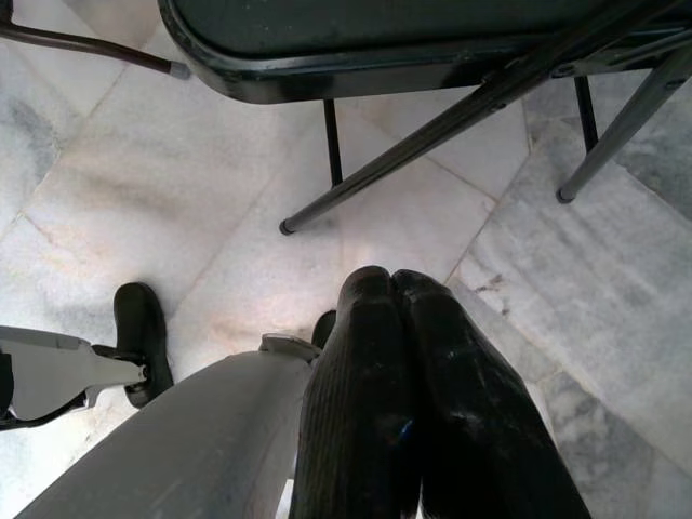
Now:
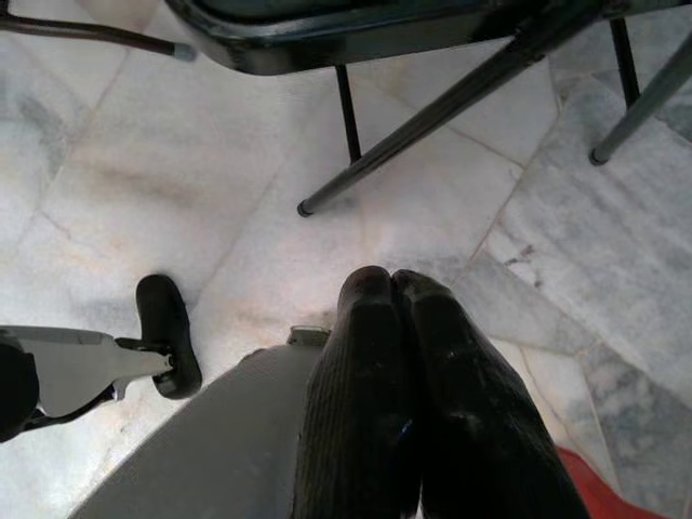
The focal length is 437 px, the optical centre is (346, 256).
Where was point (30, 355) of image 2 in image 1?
[8, 355]
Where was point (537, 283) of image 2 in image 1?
[505, 311]
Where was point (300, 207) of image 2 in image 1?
[282, 225]
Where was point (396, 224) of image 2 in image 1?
[373, 247]
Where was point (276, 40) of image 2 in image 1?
[267, 74]
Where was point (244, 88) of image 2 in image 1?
[236, 108]
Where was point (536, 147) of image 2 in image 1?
[508, 183]
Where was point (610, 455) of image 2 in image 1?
hidden
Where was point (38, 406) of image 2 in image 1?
[10, 407]
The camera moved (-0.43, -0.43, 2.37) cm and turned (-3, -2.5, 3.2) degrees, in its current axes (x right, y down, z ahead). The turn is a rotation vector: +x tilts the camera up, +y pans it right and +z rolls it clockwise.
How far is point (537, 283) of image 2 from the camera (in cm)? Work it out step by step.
Same point in image 1: (505, 311)
Lens distortion: small
Corrected for the turn = (505, 311) rotated by (3, 2.5, -3.2) degrees = (528, 279)
Parallax in x = 528 − 537 = -9 px, too small to triangulate
Depth ≈ 63.5 cm
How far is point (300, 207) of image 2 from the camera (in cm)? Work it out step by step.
Same point in image 1: (282, 225)
Lens distortion: small
Corrected for the turn = (282, 225) rotated by (3, 2.5, -3.2) degrees = (299, 205)
Parallax in y = 205 − 207 = -2 px, too small to triangulate
Depth ≈ 64.1 cm
